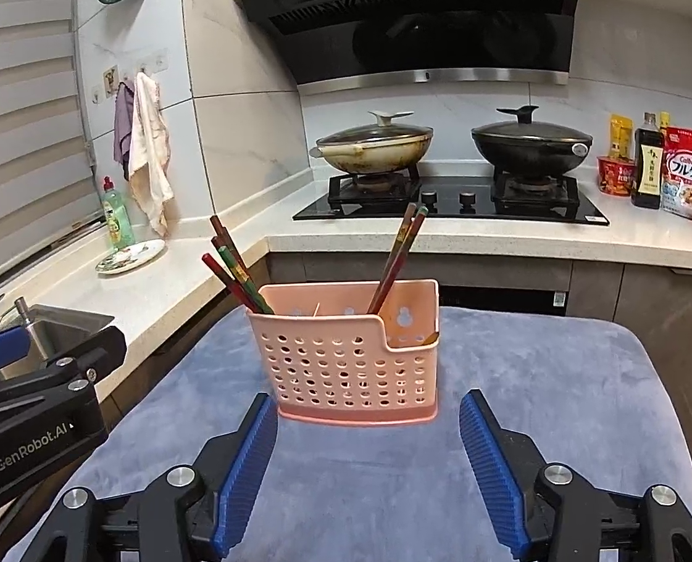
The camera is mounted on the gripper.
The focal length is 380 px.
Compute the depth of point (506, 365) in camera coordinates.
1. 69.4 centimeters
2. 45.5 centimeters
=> 2
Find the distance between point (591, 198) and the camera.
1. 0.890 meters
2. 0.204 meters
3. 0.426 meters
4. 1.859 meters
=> 1
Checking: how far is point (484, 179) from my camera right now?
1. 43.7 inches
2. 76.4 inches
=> 1
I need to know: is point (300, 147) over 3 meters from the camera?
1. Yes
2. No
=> 2
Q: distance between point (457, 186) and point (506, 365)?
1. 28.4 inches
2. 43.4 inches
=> 1
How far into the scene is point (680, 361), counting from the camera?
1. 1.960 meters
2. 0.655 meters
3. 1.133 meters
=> 2
